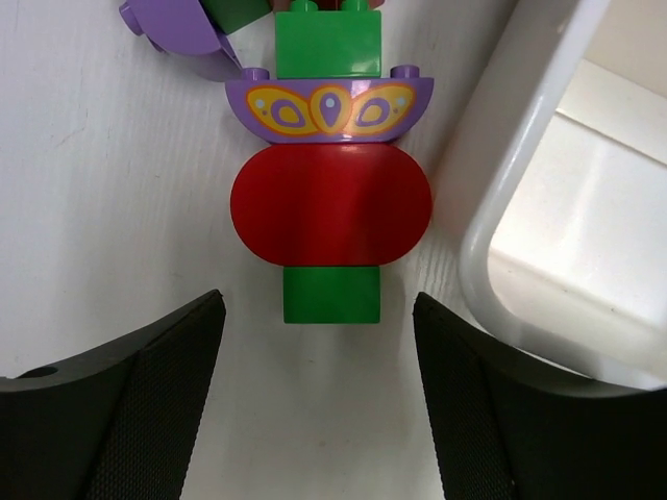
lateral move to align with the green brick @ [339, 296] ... Right 0.008 meters
